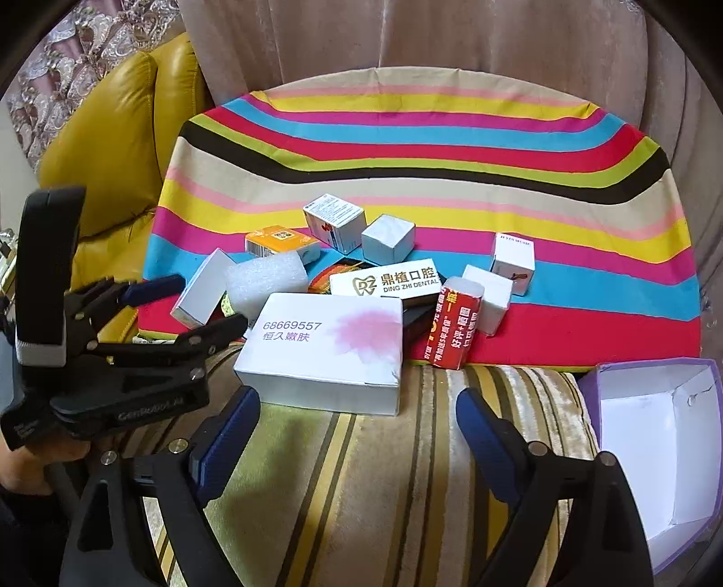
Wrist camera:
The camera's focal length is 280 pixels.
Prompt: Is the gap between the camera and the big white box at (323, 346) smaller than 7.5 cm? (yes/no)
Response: No.

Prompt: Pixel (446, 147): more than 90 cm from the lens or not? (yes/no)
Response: No.

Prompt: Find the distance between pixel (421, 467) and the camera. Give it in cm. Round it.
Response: 12

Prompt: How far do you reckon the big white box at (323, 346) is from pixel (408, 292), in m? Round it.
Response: 0.08

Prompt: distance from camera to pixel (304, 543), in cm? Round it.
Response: 9

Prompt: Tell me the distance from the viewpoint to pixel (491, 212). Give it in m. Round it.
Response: 0.32

